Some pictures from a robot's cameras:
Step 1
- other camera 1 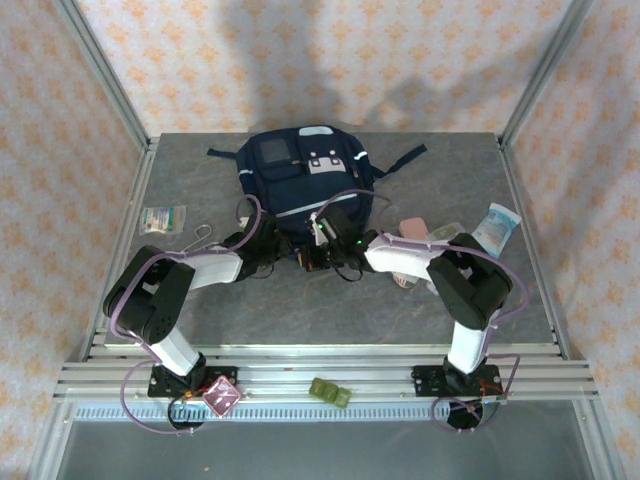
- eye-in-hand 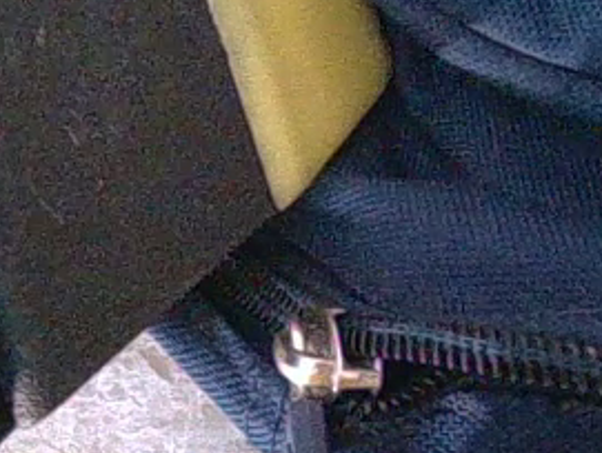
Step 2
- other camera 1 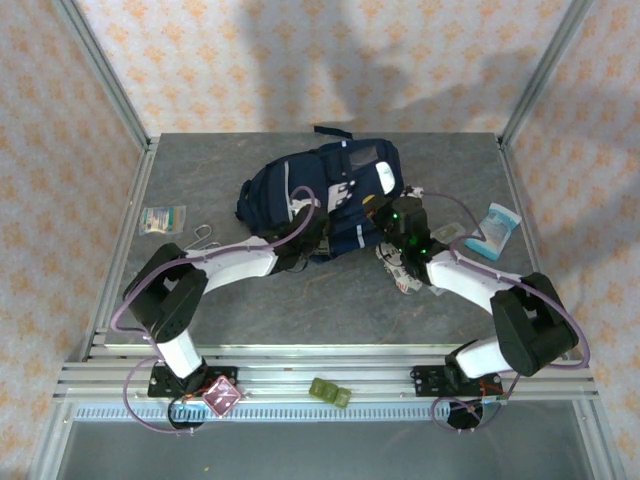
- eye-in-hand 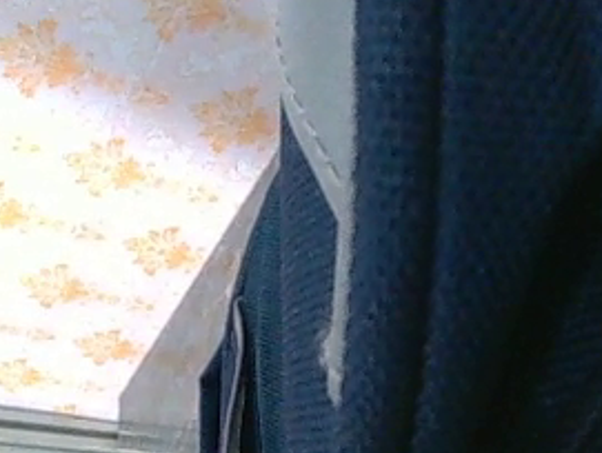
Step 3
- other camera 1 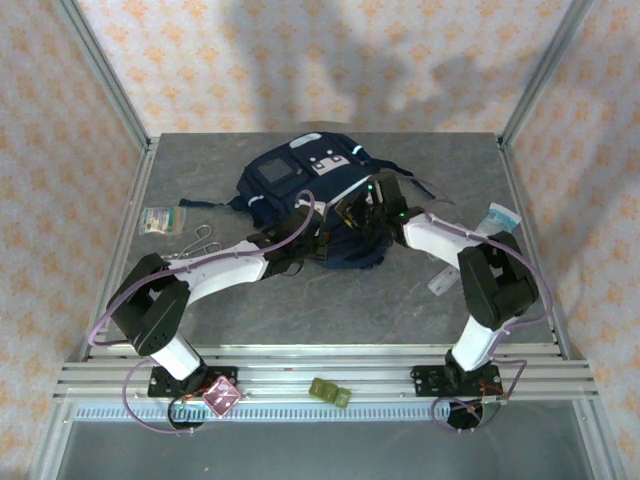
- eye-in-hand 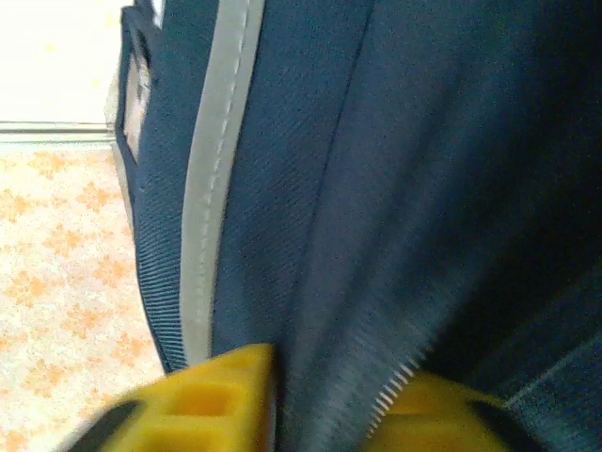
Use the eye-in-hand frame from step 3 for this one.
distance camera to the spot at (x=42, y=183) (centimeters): 63.5
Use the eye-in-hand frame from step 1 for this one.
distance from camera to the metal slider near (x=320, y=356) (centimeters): 11.7
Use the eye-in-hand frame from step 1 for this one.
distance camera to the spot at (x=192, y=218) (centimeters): 9.8
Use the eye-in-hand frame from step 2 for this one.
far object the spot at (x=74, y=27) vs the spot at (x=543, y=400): spot at (x=74, y=27)
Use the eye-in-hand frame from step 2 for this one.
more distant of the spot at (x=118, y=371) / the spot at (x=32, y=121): spot at (x=118, y=371)
